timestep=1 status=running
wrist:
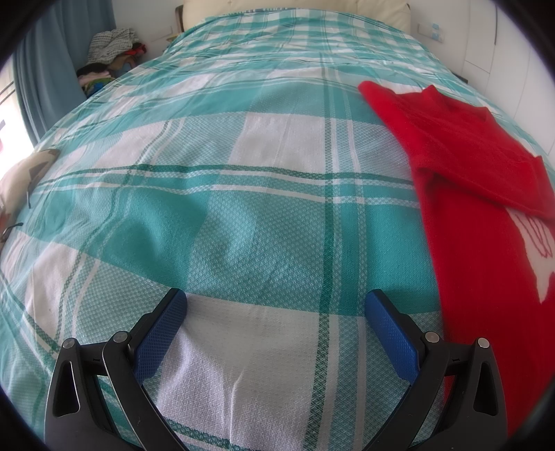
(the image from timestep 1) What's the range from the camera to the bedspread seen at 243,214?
The camera is 5.0 inches from the bedspread seen at 243,214.
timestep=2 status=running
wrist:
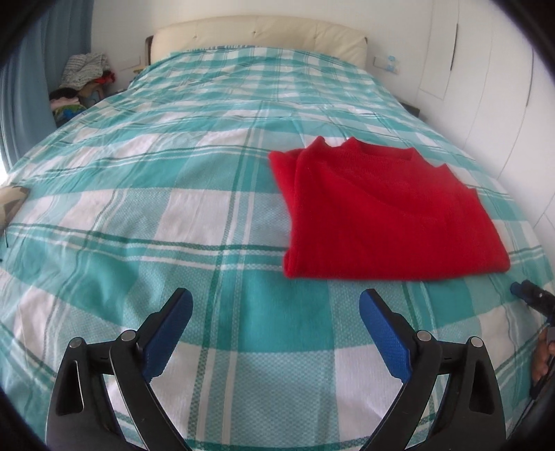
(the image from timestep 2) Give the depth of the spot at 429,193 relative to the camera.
10.3 inches or so.
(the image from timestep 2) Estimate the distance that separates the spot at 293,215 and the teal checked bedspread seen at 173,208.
It's about 5.4 inches.
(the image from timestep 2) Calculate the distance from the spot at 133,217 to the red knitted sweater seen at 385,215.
That's roughly 11.4 inches.
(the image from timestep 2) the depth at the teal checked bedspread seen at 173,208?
The depth is 8.9 inches.
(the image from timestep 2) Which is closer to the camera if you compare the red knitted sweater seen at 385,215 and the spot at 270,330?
That would be the spot at 270,330.
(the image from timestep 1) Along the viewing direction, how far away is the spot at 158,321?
It's 2.9 inches away.
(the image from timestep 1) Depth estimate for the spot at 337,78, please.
The spot at 337,78 sits about 9.4 inches away.
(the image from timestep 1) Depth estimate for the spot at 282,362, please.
Approximately 3.0 inches.
